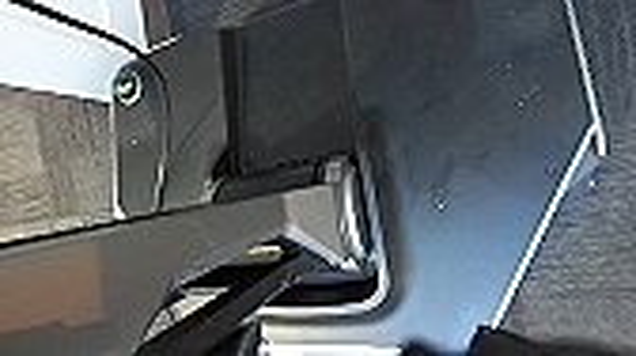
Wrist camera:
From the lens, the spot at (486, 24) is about 36.1 cm away.
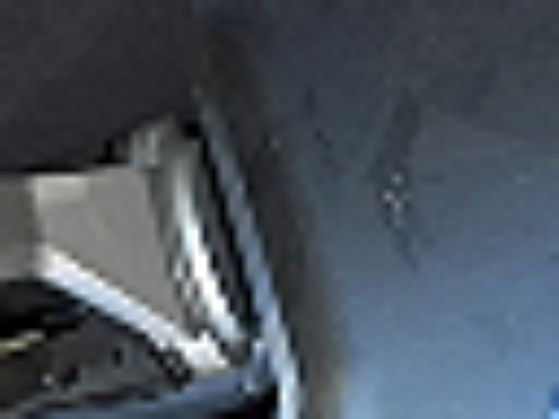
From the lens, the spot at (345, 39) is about 40.6 cm away.
